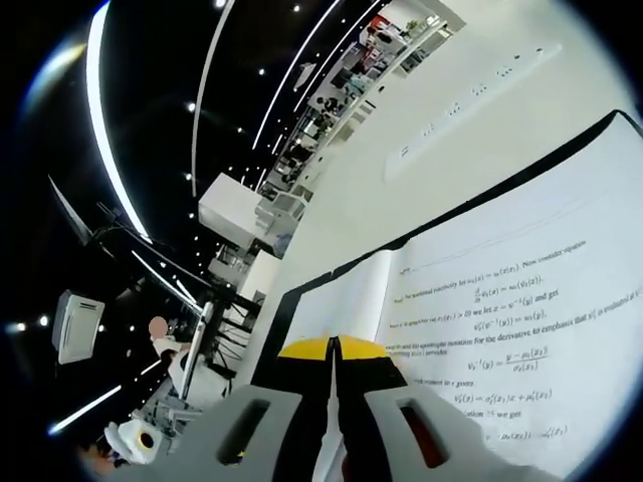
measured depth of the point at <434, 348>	3 inches
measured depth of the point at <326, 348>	4 inches
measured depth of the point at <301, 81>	178 inches
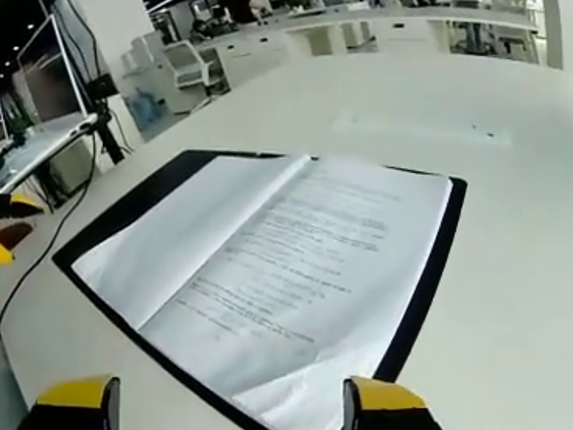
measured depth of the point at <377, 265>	10 inches
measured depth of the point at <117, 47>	143 inches
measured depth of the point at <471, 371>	7 inches
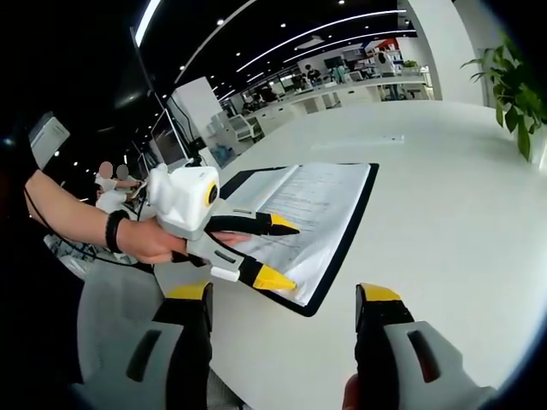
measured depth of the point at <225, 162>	151 inches
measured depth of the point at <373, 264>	7 inches
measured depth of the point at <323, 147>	20 inches
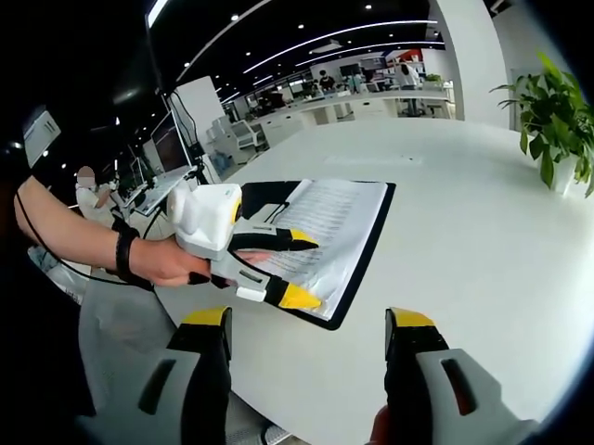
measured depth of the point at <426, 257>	9 inches
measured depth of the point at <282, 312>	9 inches
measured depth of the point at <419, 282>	8 inches
